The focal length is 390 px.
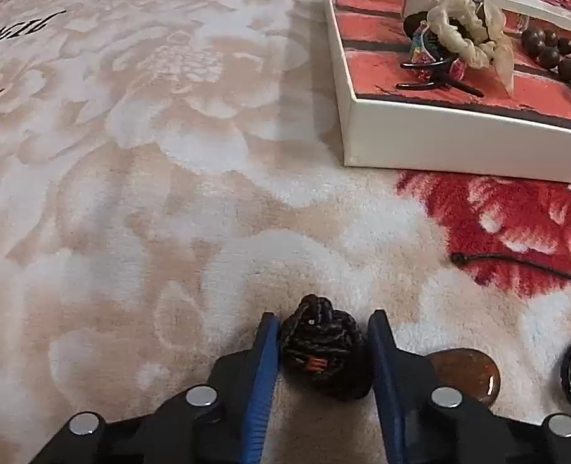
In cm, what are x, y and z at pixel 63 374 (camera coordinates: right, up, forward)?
(-7.8, -4.9, 11.4)

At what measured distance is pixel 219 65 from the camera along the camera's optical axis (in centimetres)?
23.0

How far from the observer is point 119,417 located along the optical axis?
0.350 feet

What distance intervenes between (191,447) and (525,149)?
6.86 inches

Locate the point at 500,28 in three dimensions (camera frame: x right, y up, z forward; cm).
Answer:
(13.8, 13.5, 20.2)

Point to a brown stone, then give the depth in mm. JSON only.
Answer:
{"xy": [468, 372], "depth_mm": 108}

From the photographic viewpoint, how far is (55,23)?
33.2 centimetres

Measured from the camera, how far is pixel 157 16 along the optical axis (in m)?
0.300

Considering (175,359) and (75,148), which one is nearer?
(175,359)

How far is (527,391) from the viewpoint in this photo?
0.109 metres

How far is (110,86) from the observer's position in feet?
0.733

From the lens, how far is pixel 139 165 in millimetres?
173

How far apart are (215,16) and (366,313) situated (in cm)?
28.0

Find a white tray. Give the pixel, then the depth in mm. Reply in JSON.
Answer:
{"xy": [512, 141], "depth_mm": 150}

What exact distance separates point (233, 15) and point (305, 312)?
0.276 metres

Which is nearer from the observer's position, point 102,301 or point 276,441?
point 276,441

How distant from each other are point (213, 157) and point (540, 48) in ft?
0.954

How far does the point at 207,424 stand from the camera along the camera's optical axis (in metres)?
0.075

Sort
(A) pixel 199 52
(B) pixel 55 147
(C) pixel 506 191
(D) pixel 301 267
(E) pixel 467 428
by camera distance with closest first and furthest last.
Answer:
(E) pixel 467 428 → (D) pixel 301 267 → (C) pixel 506 191 → (B) pixel 55 147 → (A) pixel 199 52
